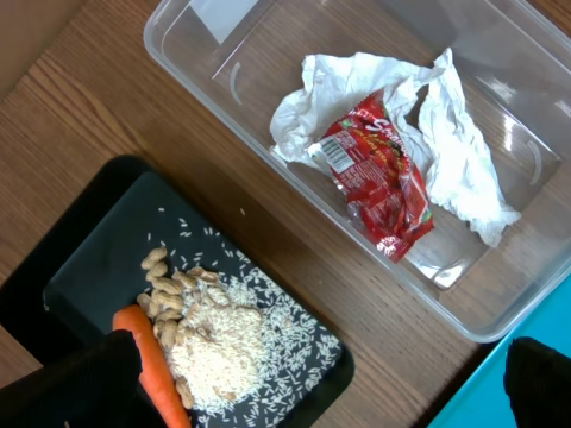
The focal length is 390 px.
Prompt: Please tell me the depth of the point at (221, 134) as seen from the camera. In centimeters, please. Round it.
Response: Approximately 36 cm.

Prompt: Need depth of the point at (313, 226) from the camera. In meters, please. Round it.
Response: 0.35 m.

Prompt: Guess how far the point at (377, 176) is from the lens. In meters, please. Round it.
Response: Looks like 0.31 m.

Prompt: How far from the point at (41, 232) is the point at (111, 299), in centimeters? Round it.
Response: Approximately 9 cm.

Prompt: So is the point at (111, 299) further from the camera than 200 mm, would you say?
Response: Yep

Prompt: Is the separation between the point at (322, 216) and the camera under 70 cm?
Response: Yep

